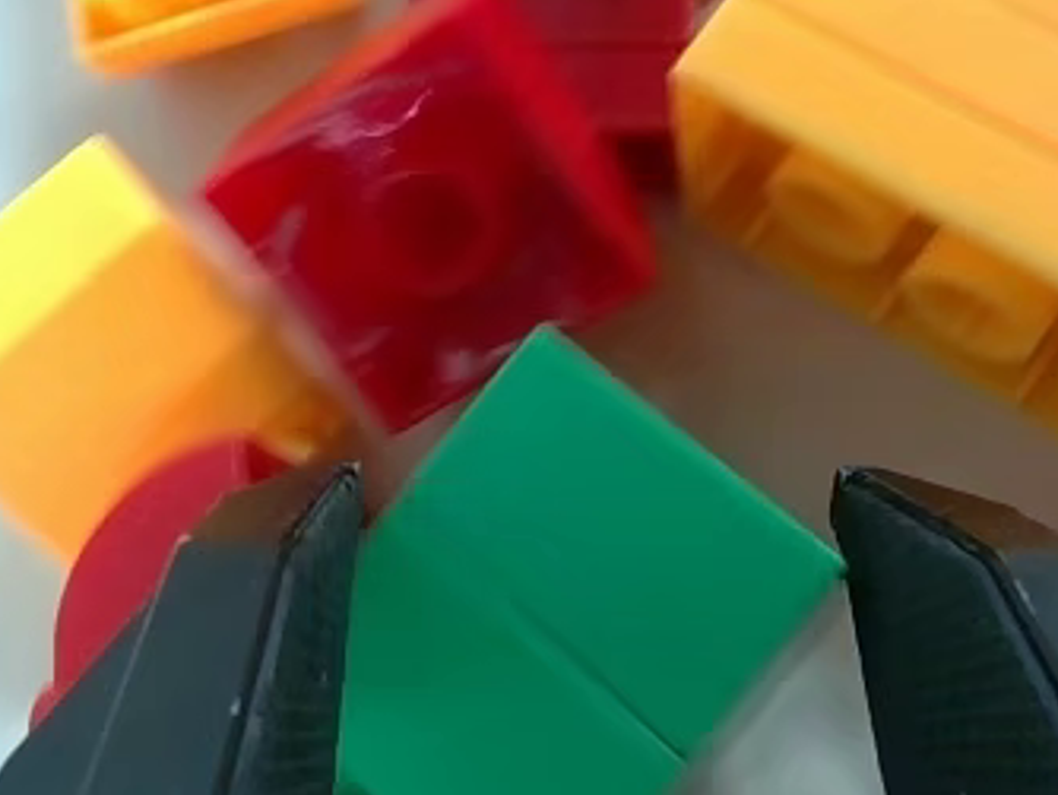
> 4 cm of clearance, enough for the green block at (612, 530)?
yes
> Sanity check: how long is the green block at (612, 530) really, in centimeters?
Somewhere around 3.0 cm.
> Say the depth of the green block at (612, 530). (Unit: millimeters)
The green block at (612, 530) sits about 95 mm away.
